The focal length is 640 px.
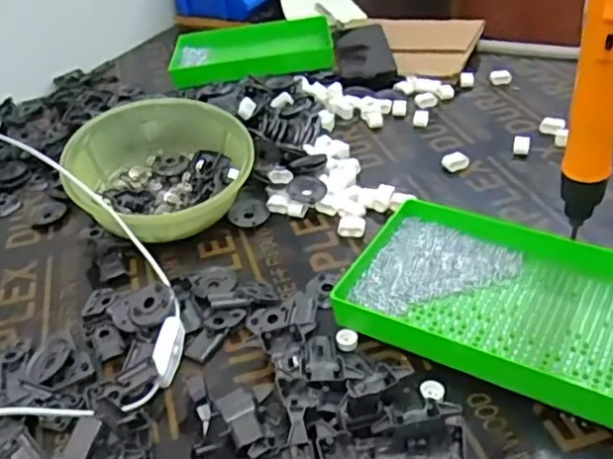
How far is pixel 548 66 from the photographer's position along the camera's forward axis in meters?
0.895

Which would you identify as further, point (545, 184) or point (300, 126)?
point (300, 126)

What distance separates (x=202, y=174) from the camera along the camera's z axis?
682 mm

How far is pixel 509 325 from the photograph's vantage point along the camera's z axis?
50.3cm

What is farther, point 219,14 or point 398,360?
point 219,14

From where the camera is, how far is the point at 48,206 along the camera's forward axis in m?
0.716

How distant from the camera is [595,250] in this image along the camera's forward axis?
0.519 meters

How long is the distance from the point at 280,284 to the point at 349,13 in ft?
2.376

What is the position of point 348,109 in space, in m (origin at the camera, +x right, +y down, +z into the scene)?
(0.053, -0.156, 0.834)

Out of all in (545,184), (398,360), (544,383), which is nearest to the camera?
(544,383)

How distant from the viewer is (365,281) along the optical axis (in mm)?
542

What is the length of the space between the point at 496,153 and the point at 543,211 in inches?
4.61

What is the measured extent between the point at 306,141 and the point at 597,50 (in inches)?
16.06

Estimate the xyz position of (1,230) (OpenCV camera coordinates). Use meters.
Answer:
(-0.340, 0.002, 0.700)

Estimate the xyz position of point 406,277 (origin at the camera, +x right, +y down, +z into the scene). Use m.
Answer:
(0.084, 0.041, 0.547)

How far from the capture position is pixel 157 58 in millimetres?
1136

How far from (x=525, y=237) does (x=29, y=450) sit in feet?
1.382

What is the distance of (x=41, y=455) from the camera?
447 mm

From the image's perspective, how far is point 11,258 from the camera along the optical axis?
656 mm

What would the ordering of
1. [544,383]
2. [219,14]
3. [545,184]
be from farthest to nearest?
[219,14] → [545,184] → [544,383]

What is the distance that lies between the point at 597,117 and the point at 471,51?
53.4 centimetres

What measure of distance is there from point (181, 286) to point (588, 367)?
1.085ft
